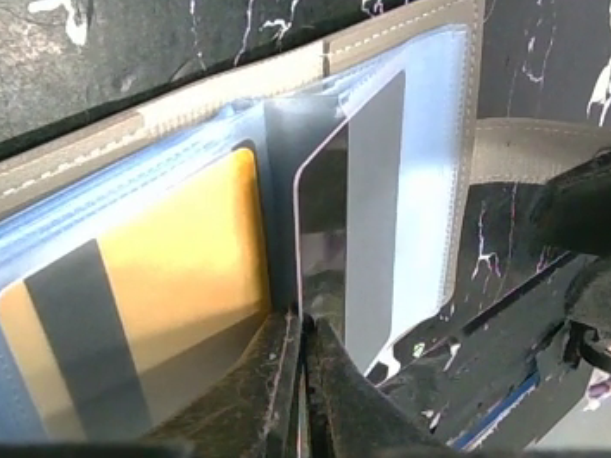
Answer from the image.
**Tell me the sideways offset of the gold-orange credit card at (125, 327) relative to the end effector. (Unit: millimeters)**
Left: 30 millimeters

